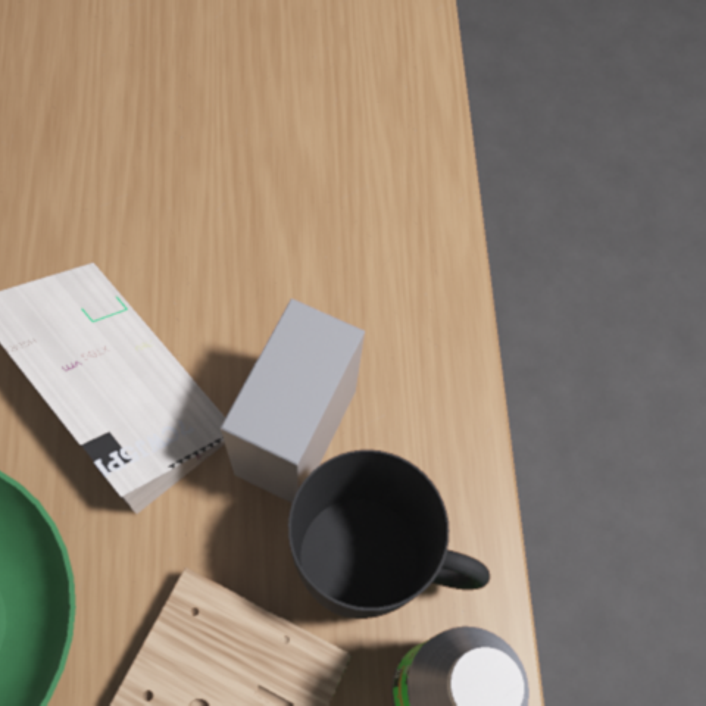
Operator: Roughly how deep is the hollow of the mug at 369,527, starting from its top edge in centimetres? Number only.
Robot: 9.4
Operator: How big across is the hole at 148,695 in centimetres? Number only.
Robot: 0.6
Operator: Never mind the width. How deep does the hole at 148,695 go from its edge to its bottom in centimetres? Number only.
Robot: 1.0
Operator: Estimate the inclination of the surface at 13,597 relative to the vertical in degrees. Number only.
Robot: 78
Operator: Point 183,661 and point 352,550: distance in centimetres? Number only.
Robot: 11.6
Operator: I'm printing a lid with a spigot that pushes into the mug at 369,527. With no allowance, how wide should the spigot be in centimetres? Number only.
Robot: 7.8
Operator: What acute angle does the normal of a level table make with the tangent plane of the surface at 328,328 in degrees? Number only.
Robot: 90
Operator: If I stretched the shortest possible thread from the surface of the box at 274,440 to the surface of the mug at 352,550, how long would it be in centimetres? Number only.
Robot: 0.7
